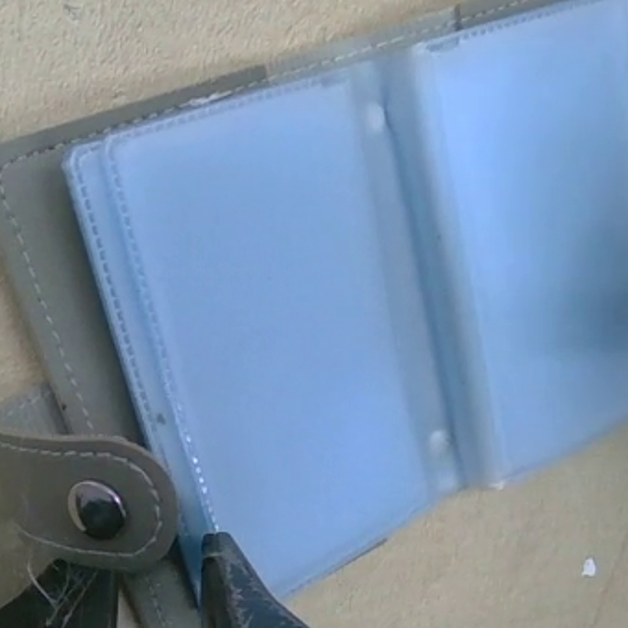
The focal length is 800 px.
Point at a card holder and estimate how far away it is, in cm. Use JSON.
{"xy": [374, 242], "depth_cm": 15.8}
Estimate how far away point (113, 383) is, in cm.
14.7
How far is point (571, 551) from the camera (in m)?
0.212
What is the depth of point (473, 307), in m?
0.167
